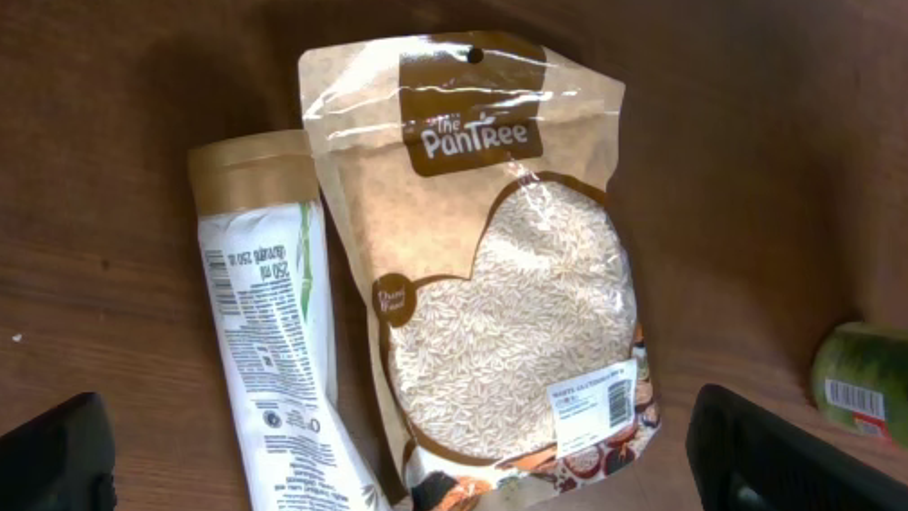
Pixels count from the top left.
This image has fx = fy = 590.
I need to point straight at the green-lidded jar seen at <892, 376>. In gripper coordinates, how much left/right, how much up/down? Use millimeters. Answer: 266 millimetres right, then 144 millimetres down
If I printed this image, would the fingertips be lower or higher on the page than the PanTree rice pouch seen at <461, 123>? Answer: lower
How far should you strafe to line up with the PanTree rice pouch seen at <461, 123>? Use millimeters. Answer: 27 millimetres right
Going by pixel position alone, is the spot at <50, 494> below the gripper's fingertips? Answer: yes
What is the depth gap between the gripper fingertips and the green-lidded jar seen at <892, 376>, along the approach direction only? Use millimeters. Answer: 173 millimetres
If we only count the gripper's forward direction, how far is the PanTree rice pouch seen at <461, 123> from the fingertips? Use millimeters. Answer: 194 millimetres
